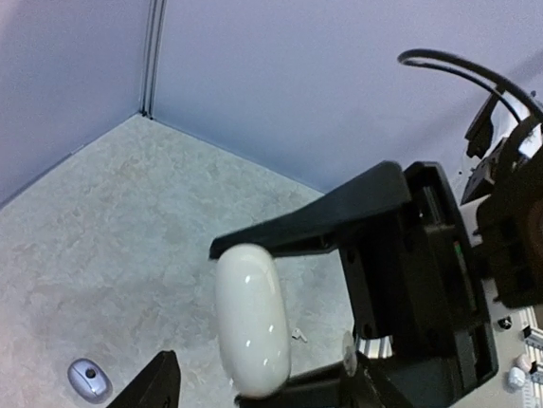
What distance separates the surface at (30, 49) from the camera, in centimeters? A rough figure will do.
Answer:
42 centimeters.
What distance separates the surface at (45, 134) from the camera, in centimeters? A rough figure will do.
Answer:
55 centimeters.
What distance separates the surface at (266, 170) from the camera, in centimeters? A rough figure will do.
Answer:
82 centimeters.
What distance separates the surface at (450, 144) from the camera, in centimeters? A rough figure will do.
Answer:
68 centimeters.
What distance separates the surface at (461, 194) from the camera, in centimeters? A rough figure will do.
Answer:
44 centimeters.
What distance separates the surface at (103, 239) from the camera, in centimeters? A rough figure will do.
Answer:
52 centimeters.
